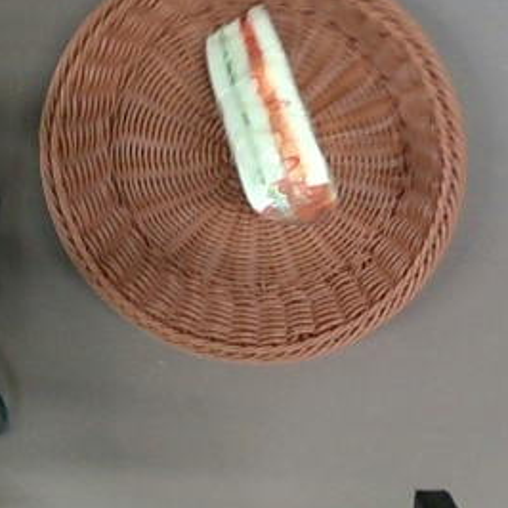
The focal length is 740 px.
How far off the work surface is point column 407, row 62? 0.048 m
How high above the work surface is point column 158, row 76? 0.017 m
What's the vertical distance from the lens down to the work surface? 0.550 m
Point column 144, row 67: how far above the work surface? 0.018 m
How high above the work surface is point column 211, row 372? 0.000 m
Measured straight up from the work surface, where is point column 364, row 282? 0.033 m
